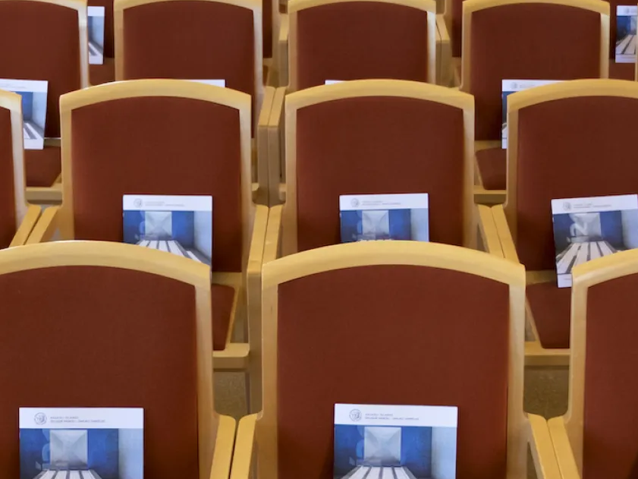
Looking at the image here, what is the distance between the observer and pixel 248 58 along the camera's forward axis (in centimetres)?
345

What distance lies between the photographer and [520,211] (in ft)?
9.41

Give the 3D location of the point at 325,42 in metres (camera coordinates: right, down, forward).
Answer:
(0.02, -0.60, 3.42)

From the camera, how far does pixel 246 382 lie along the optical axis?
2.76m

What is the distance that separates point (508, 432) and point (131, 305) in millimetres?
737

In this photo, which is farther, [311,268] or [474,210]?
[474,210]

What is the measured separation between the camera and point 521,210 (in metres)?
2.87

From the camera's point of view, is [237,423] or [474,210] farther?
[474,210]

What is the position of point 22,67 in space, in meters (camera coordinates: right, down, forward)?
(-0.92, -0.53, 3.51)

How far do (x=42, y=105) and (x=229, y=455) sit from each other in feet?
5.96

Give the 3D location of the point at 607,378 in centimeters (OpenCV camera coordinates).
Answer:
(54, 26, 208)

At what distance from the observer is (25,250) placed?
2.05m

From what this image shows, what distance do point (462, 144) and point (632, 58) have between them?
5.46 feet

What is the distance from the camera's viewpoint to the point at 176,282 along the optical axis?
2054mm

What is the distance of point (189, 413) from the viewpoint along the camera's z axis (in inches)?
83.0

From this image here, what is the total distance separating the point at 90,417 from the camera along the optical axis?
6.83 ft

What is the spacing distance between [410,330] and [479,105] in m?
1.58

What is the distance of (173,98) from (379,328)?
99 cm

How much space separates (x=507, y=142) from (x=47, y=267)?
52.3 inches

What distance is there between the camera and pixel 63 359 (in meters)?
2.08

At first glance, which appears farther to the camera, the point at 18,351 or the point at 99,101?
the point at 99,101
